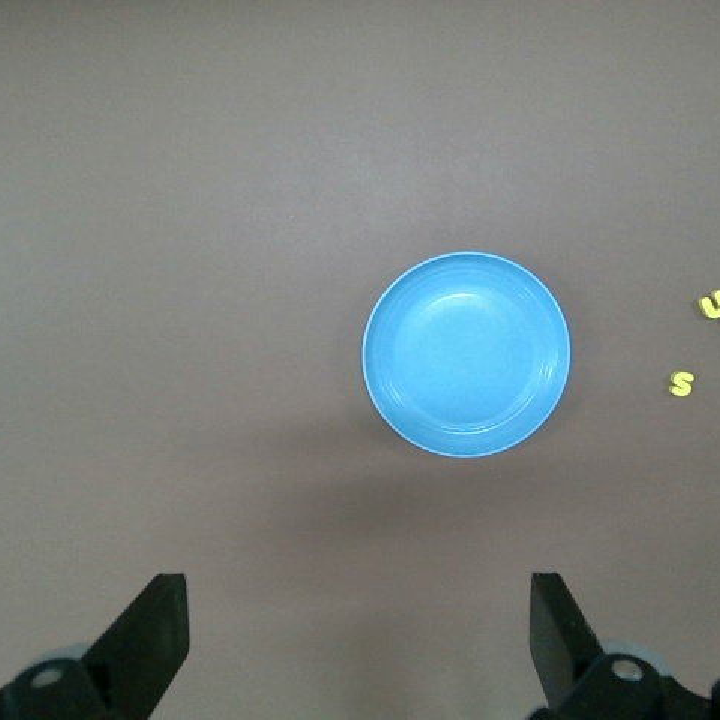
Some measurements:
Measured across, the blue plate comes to 0.195 m.
